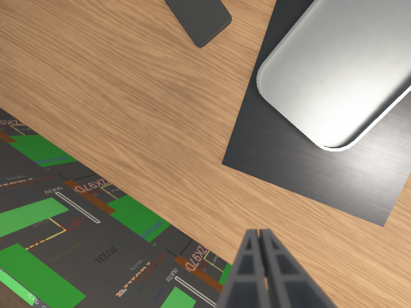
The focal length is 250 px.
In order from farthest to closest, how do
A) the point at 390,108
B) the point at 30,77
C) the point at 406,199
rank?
the point at 30,77
the point at 406,199
the point at 390,108

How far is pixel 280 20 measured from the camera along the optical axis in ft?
1.176

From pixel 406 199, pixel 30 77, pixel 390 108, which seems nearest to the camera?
pixel 390 108

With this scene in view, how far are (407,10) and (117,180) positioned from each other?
522 mm

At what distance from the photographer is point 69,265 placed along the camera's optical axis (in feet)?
1.421

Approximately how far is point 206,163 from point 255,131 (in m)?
0.099

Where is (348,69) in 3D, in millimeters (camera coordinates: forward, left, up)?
(334, -201, 119)

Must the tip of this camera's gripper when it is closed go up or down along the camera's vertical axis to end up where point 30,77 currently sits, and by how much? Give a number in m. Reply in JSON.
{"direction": "up", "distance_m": 0.179}

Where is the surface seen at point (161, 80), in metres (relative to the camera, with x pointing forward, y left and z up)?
(0.434, 0.072, 0.124)

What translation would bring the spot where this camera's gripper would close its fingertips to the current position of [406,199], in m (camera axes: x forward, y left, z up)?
(0.237, -0.269, -0.035)

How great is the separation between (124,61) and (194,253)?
436 mm

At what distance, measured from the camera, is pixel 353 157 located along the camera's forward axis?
0.347 metres

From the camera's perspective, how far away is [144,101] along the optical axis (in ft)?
1.472

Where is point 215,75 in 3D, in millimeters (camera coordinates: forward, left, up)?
(402, -18, 126)

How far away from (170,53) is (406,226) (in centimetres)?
45.0

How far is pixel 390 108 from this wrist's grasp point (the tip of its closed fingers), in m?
0.315

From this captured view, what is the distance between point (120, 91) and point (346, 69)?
1.208 ft

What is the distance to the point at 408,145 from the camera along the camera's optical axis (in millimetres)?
322

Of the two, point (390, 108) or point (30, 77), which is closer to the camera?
point (390, 108)

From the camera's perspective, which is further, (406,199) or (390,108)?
(406,199)

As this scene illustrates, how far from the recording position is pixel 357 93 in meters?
0.333

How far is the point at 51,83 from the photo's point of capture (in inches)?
19.99

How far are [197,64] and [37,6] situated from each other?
1.087 feet

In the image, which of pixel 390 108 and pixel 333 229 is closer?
pixel 390 108

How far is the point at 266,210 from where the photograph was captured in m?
0.401

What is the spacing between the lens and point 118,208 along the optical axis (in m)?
0.625
